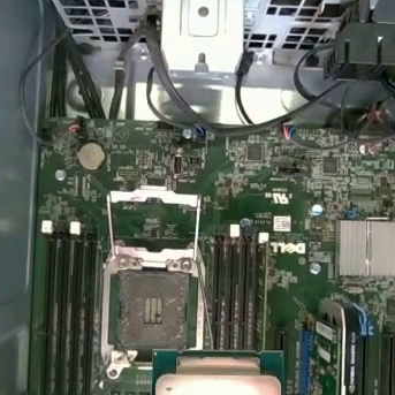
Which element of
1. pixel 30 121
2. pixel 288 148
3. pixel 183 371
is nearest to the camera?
pixel 183 371

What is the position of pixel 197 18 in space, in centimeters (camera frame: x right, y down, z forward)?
(0.0, -10.5, 27.5)

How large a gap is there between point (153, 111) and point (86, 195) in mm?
82

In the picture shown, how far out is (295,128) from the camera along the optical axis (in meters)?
0.339

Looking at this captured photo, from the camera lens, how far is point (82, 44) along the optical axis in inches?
14.38

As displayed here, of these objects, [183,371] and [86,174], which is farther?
[86,174]

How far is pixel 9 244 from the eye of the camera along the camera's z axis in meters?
0.296

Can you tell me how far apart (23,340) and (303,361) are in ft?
0.677

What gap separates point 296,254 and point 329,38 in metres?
0.161

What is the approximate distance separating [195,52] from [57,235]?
0.162 metres

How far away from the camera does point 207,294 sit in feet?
1.109

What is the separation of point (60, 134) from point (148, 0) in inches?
4.64

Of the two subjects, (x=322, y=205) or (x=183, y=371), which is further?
(x=322, y=205)

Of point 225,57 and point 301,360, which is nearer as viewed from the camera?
point 225,57

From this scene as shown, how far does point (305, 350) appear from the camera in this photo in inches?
12.91

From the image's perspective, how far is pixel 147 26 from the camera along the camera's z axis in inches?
11.56

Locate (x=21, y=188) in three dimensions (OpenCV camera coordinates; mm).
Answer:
(-121, -6, 313)

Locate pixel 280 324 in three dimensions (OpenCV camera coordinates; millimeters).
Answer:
(62, 95, 339)

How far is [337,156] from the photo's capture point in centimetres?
35.3

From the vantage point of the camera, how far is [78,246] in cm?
33.6

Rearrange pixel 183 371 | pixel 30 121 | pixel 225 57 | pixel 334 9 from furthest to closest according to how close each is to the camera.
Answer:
pixel 30 121
pixel 334 9
pixel 225 57
pixel 183 371

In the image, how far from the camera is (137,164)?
34.8cm

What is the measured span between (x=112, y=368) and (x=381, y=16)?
29.7 cm
